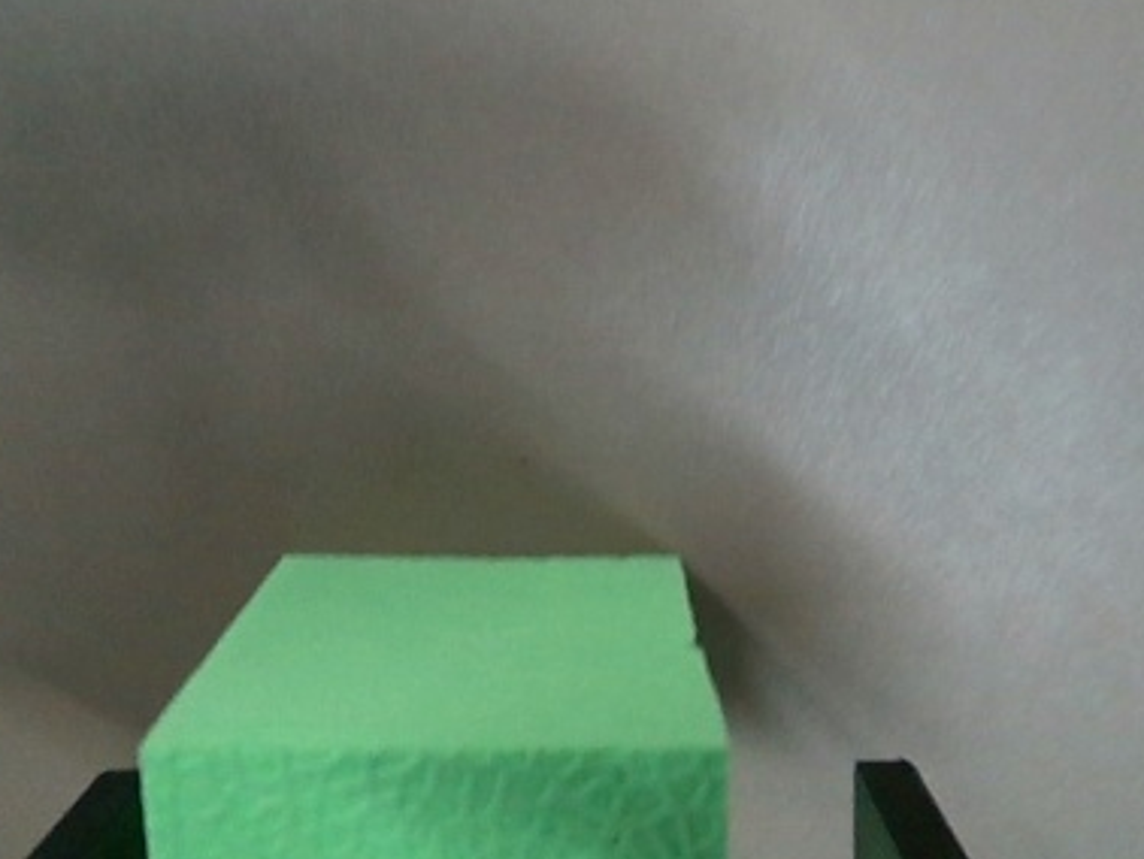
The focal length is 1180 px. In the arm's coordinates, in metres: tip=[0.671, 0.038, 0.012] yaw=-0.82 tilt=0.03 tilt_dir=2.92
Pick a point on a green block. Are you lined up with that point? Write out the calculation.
Green block: pixel (437, 836)
Going straight down, the gripper lands at: (514, 778)
Error right in the picture ≈ -0.004 m
Error up in the picture ≈ 0.018 m, ignoring height (the point only appears below the landing spot because of the viewpoint)
Picture right, in the arm's axes = (cos(yaw), sin(yaw)) = (cos(-0.82), sin(-0.82)) = (0.682, -0.731)
Picture up, in the arm's axes = (-sin(yaw), cos(yaw)) = (0.731, 0.682)
Move = error right × picture right + error up × picture up = -0.004 × (0.682, -0.731) + 0.018 × (0.731, 0.682) = (0.010, 0.015) m
Target = tip + move = (0.671, 0.038) + (0.010, 0.015) = (0.681, 0.053) m
Length of the move = √(0.010² + 0.015²) = 0.018 m
Lined up (within 0.02 m)? 0.018 < 0.02, so yes
